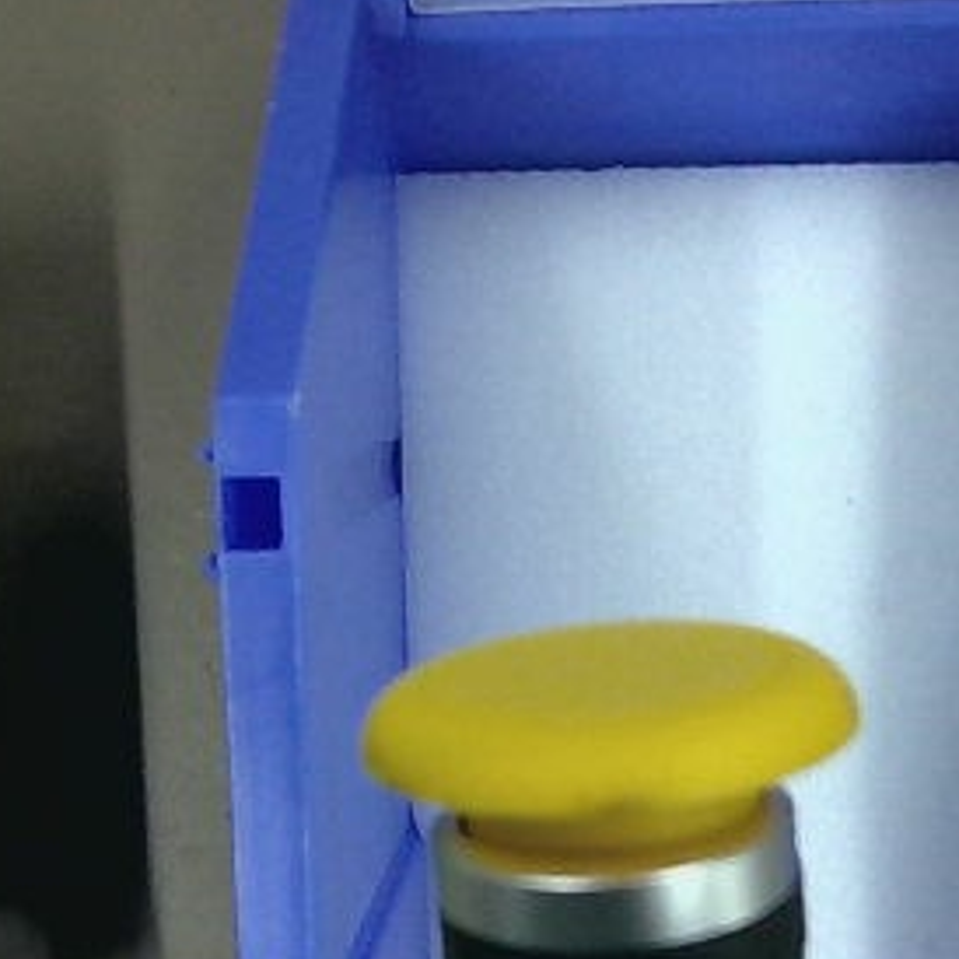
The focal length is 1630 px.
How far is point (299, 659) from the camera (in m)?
0.229
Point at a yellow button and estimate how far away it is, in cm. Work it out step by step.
Pixel: (607, 743)
Edges: (369, 763), (854, 723)
Apparent size = sqrt((854 - 369)^2 + (763 - 723)^2) = 487 px
Actual size ≈ 4.0 cm
Depth = focal length * actual size / apparent size = 1630 * 4.0 / 487 = 13.4 cm
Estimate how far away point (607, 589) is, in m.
0.333
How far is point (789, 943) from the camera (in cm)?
13.4
